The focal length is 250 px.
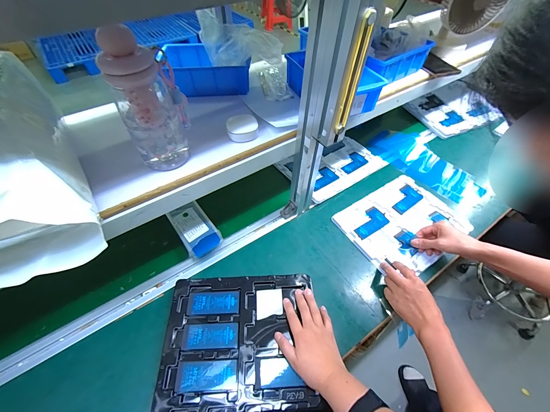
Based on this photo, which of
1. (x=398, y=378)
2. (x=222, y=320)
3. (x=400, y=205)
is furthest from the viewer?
(x=398, y=378)

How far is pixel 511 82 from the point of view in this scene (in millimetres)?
212

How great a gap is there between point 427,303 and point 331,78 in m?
0.43

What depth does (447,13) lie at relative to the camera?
61.9 centimetres

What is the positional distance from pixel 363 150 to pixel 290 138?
0.41 m

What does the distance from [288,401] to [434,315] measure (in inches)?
11.61

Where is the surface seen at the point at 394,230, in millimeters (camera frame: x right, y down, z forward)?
(299, 61, 620)

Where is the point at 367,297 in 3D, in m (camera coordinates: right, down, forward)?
(0.195, 0.192, 0.525)

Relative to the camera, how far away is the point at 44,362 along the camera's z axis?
43.9 cm

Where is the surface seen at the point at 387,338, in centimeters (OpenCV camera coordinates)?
(51.5, 60.8, 113.8)

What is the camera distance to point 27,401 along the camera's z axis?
40.3 cm

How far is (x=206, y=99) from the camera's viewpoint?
55.5cm

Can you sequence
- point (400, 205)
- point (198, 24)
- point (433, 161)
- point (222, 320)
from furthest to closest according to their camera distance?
point (433, 161) > point (400, 205) > point (198, 24) > point (222, 320)

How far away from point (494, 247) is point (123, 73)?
70.2 centimetres

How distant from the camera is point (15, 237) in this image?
0.914 feet

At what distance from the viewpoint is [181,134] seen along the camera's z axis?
1.319 feet

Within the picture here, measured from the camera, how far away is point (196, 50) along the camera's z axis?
61.2 cm

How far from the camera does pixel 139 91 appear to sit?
1.081ft

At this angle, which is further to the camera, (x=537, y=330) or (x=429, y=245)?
(x=537, y=330)

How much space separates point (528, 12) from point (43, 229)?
0.51 metres

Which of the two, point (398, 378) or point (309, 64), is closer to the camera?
point (309, 64)

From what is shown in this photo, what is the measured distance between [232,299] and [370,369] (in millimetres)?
979

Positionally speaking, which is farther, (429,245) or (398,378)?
(398,378)
